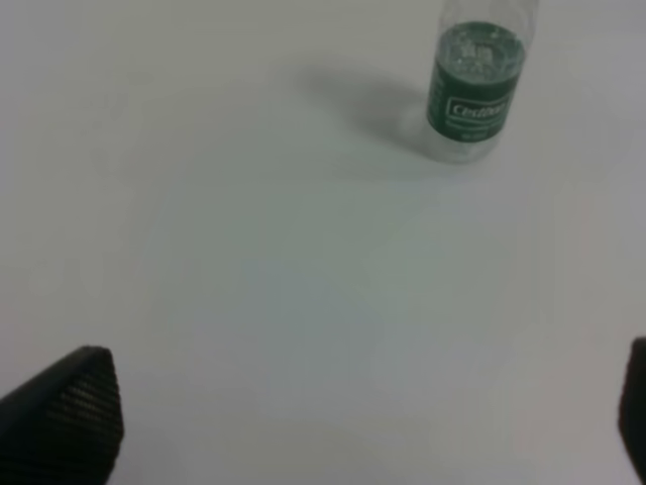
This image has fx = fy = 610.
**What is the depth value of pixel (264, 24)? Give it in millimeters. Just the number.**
538

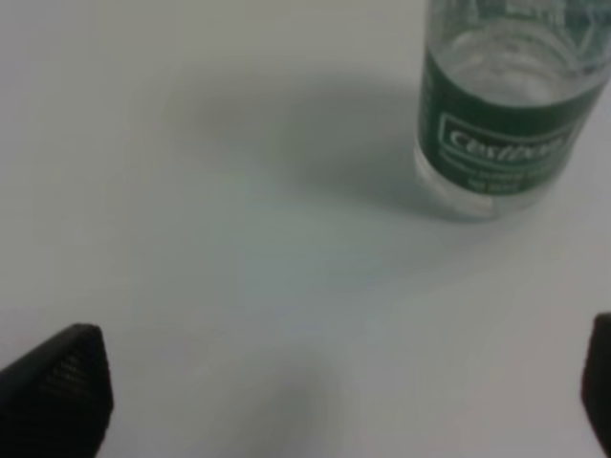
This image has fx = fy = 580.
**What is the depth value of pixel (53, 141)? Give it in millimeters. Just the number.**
262

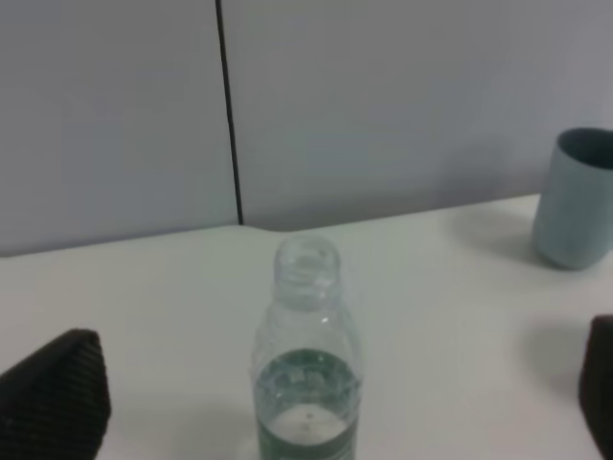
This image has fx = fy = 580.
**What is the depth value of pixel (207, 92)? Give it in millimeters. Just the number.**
522

